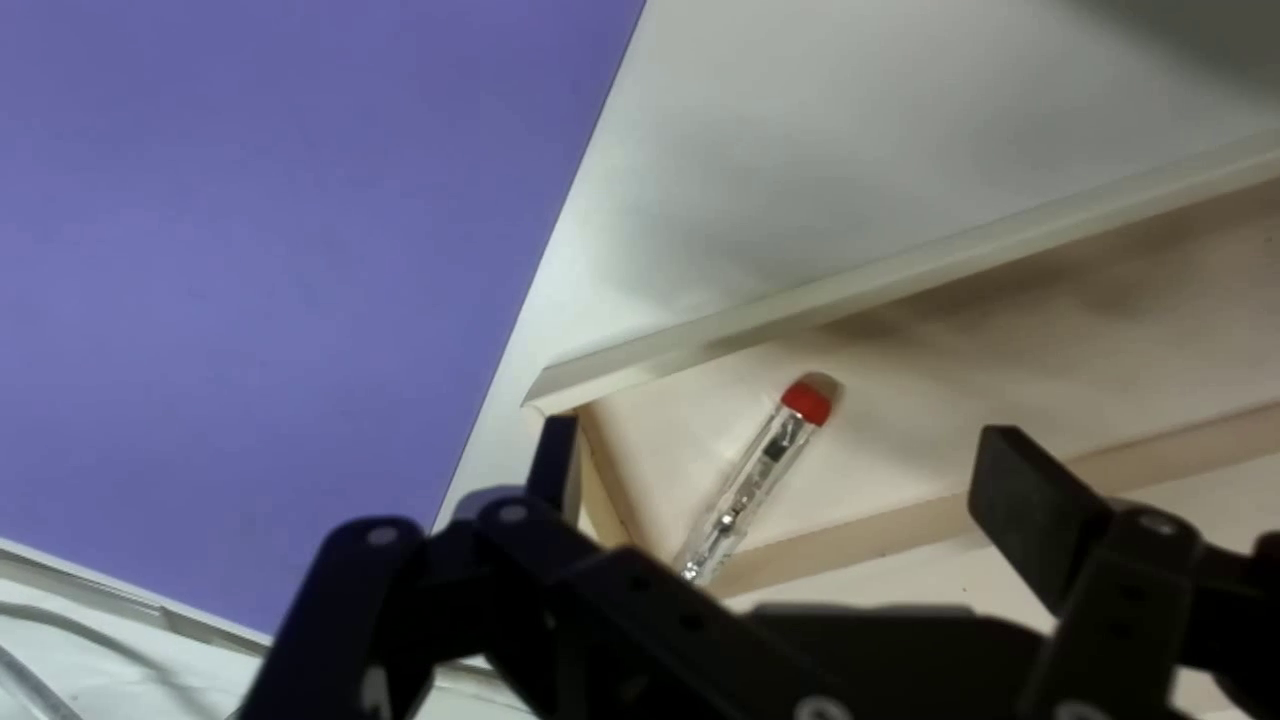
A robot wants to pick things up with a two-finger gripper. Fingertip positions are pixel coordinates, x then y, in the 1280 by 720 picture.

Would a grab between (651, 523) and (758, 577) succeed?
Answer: No

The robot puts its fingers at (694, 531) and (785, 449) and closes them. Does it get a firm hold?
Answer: No

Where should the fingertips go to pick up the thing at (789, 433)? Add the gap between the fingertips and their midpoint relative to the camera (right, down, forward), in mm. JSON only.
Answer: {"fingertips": [[682, 454], [805, 513]], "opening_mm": 46, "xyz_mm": [33, 40, 241]}

